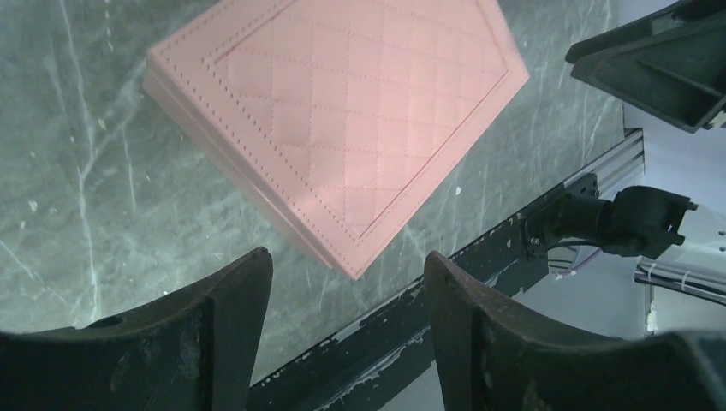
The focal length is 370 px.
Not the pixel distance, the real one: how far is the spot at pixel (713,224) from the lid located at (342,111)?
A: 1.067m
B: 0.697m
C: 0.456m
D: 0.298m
C
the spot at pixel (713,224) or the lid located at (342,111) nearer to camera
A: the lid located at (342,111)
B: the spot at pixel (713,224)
A
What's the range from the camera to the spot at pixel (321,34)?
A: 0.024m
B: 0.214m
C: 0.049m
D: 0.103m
B
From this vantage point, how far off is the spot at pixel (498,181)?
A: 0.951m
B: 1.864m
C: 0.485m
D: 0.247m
C
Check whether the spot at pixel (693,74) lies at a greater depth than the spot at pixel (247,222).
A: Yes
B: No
B
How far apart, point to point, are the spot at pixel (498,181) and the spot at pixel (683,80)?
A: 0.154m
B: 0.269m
B
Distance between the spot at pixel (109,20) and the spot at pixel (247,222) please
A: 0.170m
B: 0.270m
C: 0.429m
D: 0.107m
A
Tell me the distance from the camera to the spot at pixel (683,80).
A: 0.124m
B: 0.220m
B
